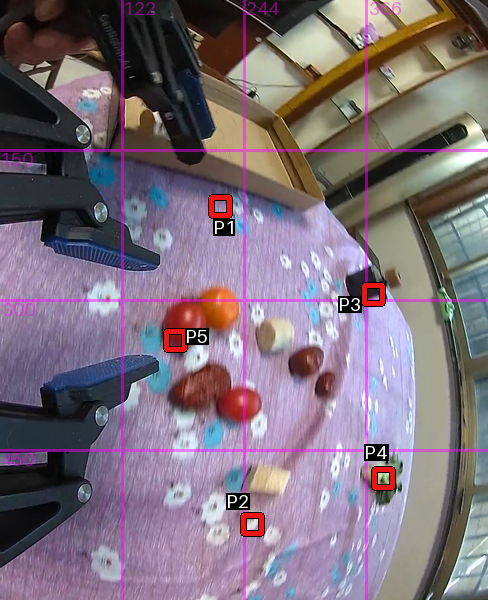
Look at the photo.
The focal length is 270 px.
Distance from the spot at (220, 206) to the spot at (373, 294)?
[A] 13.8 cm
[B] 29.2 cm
B
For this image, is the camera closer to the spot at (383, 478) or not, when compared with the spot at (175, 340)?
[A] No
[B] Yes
A
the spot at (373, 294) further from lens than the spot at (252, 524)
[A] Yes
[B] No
A
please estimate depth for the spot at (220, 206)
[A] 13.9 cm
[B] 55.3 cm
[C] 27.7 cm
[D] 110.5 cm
C
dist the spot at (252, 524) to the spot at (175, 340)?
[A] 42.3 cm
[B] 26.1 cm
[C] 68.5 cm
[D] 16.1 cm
D
